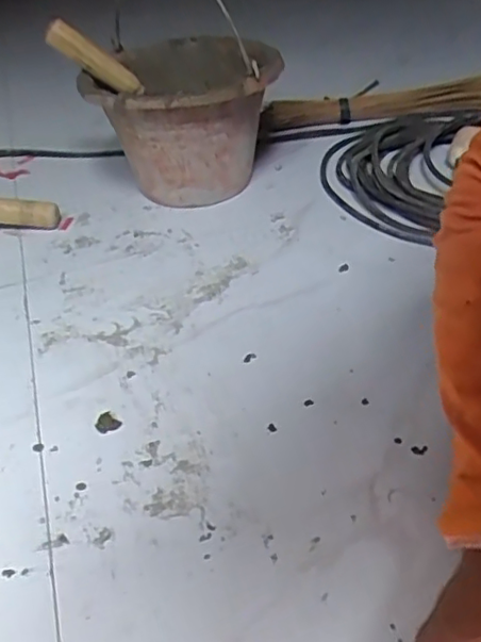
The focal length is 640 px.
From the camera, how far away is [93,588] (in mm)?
443

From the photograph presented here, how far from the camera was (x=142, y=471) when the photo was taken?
0.517 m

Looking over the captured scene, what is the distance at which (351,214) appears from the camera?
2.672ft

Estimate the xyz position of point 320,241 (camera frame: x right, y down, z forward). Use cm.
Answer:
(9.7, -9.6, 76.9)

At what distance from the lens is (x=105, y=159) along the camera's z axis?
102.3 cm

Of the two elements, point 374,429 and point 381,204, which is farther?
point 381,204

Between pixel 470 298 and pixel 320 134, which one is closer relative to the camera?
pixel 470 298

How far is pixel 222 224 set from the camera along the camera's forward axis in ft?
2.656

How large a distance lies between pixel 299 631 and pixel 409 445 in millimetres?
169

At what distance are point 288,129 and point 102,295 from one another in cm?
46.8

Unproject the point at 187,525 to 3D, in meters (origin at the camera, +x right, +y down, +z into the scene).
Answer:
(-0.038, 0.148, 0.475)

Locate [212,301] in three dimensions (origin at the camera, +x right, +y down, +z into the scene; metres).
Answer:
(-0.030, -0.021, 0.688)

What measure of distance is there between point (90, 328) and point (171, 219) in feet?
0.749

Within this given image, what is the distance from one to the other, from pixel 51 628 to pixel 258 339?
30.2 cm

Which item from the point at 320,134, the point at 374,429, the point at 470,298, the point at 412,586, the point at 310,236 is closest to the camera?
the point at 470,298

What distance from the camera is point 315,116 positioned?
102.9 centimetres

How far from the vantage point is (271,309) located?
0.663 meters

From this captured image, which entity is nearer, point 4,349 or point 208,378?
point 208,378

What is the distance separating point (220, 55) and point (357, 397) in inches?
22.93

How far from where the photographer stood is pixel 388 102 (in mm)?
1037

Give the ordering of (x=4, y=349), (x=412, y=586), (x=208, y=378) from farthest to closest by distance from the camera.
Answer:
(x=4, y=349), (x=208, y=378), (x=412, y=586)

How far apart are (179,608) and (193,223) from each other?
20.02 inches

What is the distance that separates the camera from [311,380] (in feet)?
1.888
